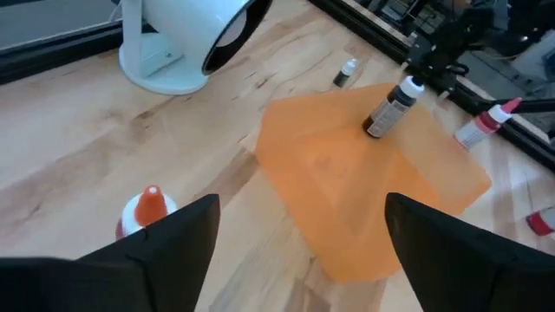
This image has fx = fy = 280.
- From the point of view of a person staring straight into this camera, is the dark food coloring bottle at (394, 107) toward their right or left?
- left
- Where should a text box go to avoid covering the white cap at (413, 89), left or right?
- left
